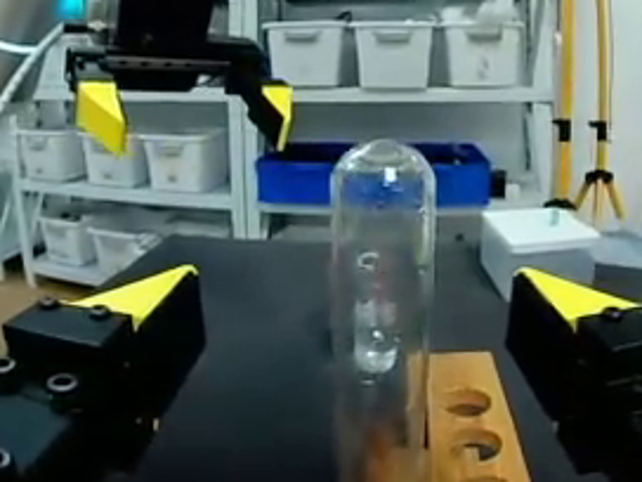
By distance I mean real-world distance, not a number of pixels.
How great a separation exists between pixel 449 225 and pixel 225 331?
183.8cm

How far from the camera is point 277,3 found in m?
1.946

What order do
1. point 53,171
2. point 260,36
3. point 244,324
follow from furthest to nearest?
point 53,171, point 260,36, point 244,324

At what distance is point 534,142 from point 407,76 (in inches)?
32.48

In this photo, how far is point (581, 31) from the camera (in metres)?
1.924

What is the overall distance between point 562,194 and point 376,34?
873mm

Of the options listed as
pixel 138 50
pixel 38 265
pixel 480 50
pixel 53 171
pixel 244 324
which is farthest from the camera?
pixel 38 265

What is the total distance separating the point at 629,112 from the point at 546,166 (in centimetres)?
54.3

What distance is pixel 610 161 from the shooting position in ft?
6.967

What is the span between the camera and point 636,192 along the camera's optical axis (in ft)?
7.041

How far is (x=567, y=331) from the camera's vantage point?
89 millimetres

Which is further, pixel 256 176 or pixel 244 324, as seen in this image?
pixel 256 176

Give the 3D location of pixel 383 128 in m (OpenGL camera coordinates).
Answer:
(0.291, 0.520, -2.265)

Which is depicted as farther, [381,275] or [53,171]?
[53,171]

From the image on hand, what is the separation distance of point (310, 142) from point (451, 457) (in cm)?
217.0

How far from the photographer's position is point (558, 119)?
1539mm

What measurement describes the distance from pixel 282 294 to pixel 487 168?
1.302 meters

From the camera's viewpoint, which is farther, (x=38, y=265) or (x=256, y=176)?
(x=38, y=265)

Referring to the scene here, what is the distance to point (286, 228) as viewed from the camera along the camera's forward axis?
2.230 m

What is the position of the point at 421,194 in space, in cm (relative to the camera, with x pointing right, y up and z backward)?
(1.8, 0.8, -9.0)

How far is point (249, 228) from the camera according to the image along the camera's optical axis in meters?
1.947

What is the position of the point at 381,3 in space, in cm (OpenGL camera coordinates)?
(25.7, 101.8, -196.5)

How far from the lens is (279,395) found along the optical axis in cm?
36.0
